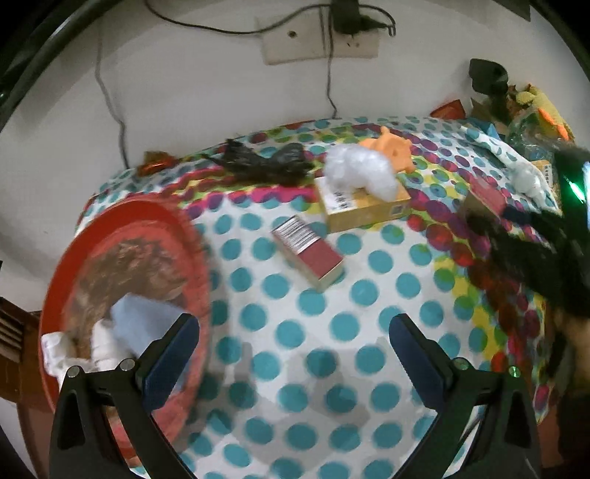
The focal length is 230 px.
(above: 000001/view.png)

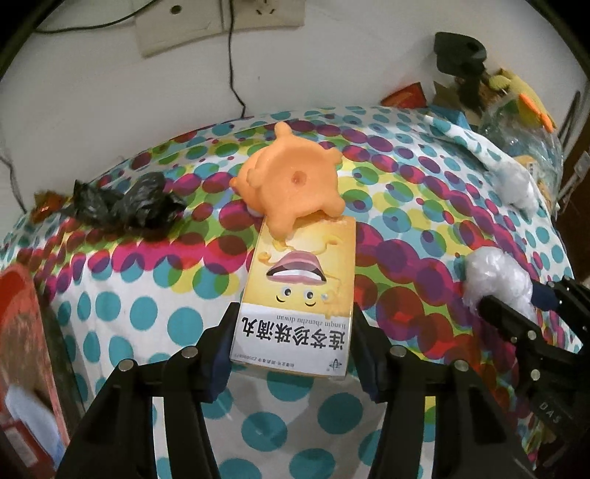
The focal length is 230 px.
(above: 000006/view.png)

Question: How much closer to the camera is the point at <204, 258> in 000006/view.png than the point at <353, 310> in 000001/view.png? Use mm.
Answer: 34 mm

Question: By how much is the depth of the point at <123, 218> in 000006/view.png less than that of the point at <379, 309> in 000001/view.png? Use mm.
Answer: 50 mm

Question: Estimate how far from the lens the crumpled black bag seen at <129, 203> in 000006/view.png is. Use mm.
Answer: 115 mm

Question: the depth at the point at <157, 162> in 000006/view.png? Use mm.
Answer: 199 mm

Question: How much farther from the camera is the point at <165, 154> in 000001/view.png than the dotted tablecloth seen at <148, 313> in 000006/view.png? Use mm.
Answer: 204 mm

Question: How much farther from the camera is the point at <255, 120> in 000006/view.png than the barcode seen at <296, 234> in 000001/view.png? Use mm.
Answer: 42 mm

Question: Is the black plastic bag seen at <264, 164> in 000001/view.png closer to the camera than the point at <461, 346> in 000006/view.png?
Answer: Nope

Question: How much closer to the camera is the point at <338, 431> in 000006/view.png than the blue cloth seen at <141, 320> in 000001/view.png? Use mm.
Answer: 61 mm

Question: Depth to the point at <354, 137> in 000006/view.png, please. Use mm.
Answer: 216 mm

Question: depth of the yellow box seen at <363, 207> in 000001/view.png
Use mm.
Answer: 193 mm

